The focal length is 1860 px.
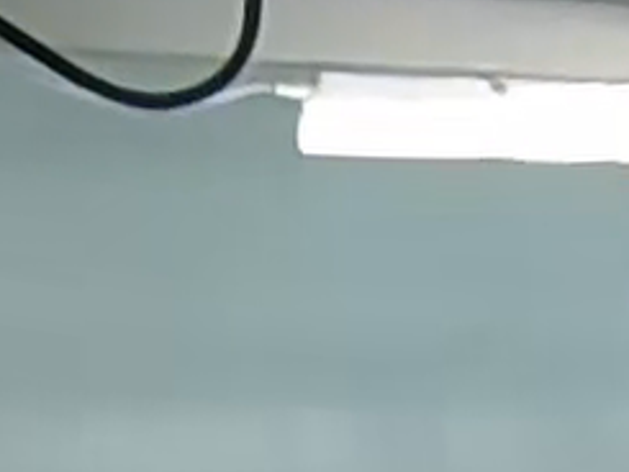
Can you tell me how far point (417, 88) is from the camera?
2.963 ft

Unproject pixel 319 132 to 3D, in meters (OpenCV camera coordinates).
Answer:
(0.002, -0.050, 0.897)

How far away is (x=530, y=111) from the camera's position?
3.029 feet

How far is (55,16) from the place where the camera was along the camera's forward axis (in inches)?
32.13

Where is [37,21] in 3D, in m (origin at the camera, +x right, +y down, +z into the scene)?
(-0.121, -0.093, 0.811)

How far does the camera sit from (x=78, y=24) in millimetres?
819

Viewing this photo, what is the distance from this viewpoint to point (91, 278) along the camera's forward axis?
1296 mm

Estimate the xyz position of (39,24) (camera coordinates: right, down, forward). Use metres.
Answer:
(-0.120, -0.092, 0.811)

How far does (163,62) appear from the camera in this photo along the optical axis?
0.830m

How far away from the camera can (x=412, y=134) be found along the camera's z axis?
90.4 centimetres

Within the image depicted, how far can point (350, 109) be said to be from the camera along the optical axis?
2.939 ft

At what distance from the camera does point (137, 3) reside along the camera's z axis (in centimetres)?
83.0
